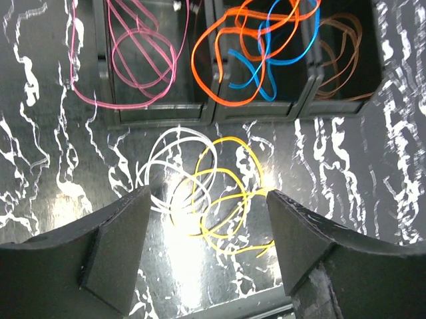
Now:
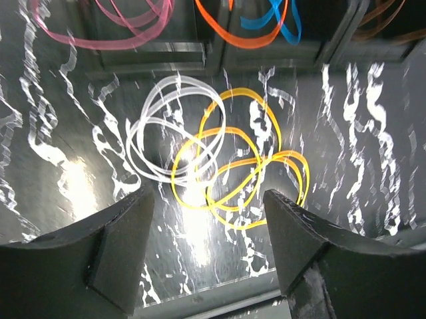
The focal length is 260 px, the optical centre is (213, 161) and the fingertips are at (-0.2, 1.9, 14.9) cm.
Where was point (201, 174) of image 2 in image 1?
[196, 206]
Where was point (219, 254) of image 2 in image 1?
[212, 277]
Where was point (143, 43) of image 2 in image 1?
[152, 102]
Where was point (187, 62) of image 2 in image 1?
[186, 118]
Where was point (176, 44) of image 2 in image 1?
[177, 105]
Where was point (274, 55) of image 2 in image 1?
[255, 111]
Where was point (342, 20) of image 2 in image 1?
[305, 86]
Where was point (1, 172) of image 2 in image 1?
[29, 205]
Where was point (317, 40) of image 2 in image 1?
[288, 99]
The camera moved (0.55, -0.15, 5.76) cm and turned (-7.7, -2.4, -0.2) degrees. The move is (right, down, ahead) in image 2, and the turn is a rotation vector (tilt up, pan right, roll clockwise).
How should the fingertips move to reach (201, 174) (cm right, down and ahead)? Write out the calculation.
In image 1: (196, 206)
Lens distortion: small
Corrected for the turn = (196, 206) rotated by (7.7, 2.4, 0.2) degrees = (207, 171)
Disparity in x = 207 - 201 = 6 px, too small to triangulate
Estimated depth ~ 28.1 cm
Right of the camera = (x - centre x) * depth / focal length = (201 - 213) * 28.1 / 260 = -1.3 cm
Down from the camera = (y - centre y) * depth / focal length = (174 - 161) * 28.1 / 260 = 1.4 cm
Offset = (right, down, depth) - fingertips = (-1.3, 1.4, 28.1) - (-0.2, 1.9, 14.9) = (-1.1, -0.5, 13.2) cm
Would closing now pinch that exact spot? no
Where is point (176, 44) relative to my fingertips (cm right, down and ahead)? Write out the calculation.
In image 1: (177, 105)
Lens distortion: small
Corrected for the turn = (177, 105) rotated by (7.7, 2.4, 0.2) degrees = (187, 67)
Disparity in y = 67 - 44 = 23 px
Pixels from centre = 67 - 161 = -94 px
Depth = (focal length * move down - pixels from centre * move ahead) / disparity = (260 * (-0.15) - (-94) * 5.76) / 23 = (-39 - (-541.44)) / 23 = 502.44 / 23 = 21.8 cm
Right of the camera = (x - centre x) * depth / focal length = (176 - 213) * 21.8 / 260 = -3.1 cm
Down from the camera = (y - centre y) * depth / focal length = (44 - 161) * 21.8 / 260 = -9.8 cm
Offset = (right, down, depth) - fingertips = (-3.1, -9.8, 21.8) - (-0.2, 1.9, 14.9) = (-2.9, -11.7, 6.9) cm
Would closing now pinch that exact spot? no
